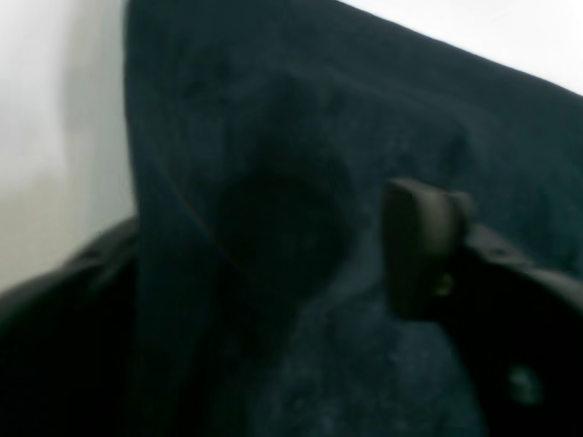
Prompt: Depth of point <113, 175> from the viewer? Give it in mm. A rough figure will do.
Response: Estimated at 130 mm.

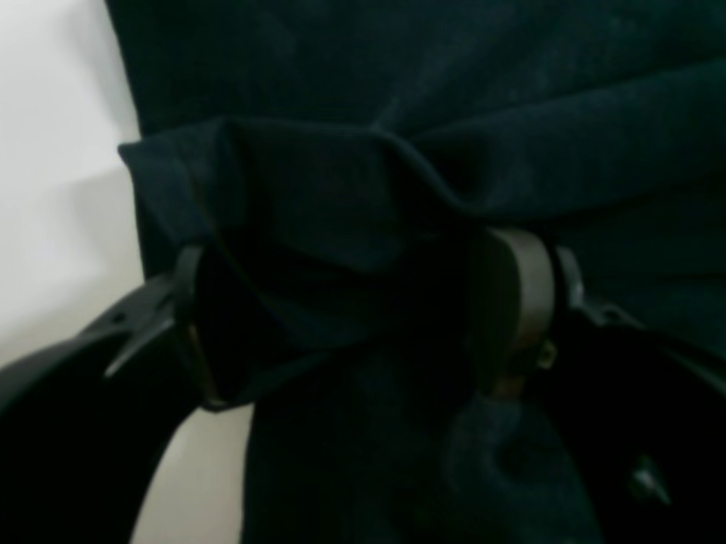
Prompt: Depth of the T-shirt at <563, 112> from the viewer? Give it in mm. A rough figure will do.
Response: Estimated at 108 mm.

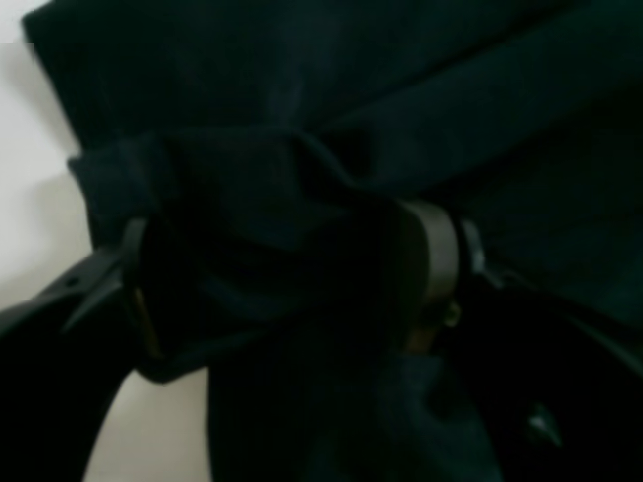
Prompt: Depth of the cloth at <331, 81> from the viewer? Give it in mm. A rough figure will do.
Response: Estimated at 114 mm.

